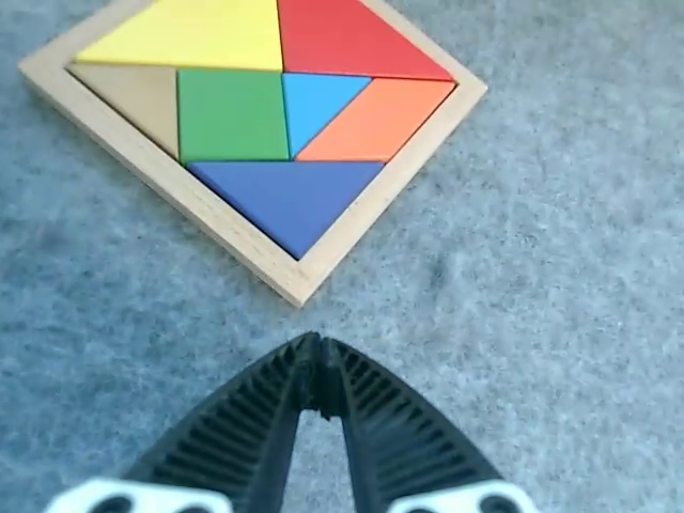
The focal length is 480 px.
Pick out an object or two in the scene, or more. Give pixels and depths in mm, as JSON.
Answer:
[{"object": "square wooden tray", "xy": [322, 268], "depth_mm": 156}, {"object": "dark blue triangle", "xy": [290, 197], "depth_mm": 161}, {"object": "green square", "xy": [230, 112], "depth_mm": 165}, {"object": "red triangle", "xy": [347, 36], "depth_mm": 187}, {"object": "wood-coloured triangle", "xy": [134, 96], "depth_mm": 160}, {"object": "yellow triangle", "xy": [193, 36], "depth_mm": 172}]

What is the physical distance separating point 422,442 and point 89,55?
16.0cm

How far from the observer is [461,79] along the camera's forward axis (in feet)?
0.641

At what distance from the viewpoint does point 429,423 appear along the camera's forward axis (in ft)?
0.306

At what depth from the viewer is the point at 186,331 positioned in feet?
0.489

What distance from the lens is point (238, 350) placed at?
15.1cm

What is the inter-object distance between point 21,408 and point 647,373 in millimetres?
208

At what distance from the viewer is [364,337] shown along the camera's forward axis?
0.161 meters

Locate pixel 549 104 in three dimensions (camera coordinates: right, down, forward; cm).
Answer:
(8.7, -6.8, 21.5)

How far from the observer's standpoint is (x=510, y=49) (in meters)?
0.221

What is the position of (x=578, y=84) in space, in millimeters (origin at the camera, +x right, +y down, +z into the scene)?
(104, -80, 224)

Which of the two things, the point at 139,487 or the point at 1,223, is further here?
the point at 1,223

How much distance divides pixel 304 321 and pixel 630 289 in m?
0.131

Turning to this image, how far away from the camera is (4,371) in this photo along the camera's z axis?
0.135 metres

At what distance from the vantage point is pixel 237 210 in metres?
0.157

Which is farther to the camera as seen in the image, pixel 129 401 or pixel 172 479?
pixel 129 401

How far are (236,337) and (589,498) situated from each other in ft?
0.424

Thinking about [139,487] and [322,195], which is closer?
[139,487]
